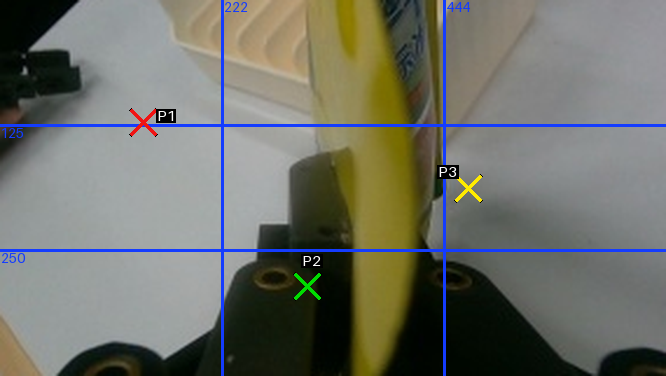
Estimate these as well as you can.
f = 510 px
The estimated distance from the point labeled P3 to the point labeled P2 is 0.218 metres.
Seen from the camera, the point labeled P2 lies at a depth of 0.072 metres.
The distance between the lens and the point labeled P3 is 0.276 metres.
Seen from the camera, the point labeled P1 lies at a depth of 0.407 metres.
